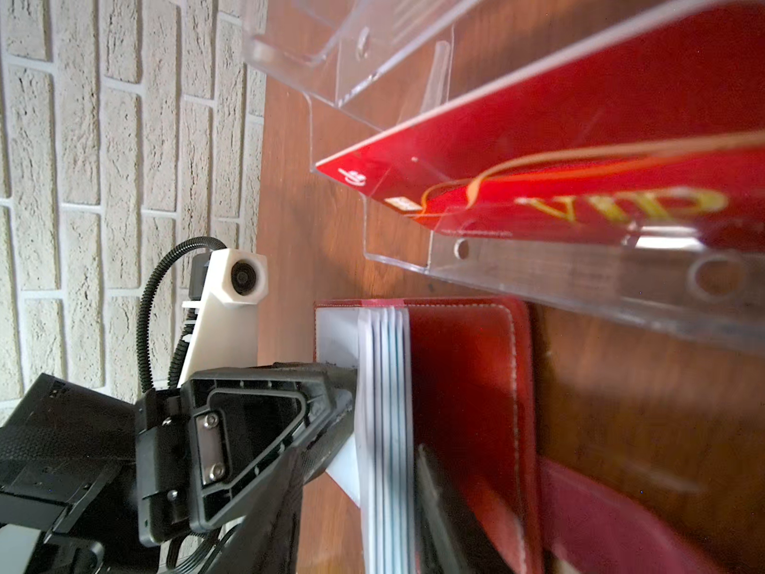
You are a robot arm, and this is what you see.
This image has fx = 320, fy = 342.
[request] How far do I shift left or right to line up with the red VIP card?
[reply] 39 millimeters to the right
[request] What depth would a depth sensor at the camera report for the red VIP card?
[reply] Approximately 45 millimeters
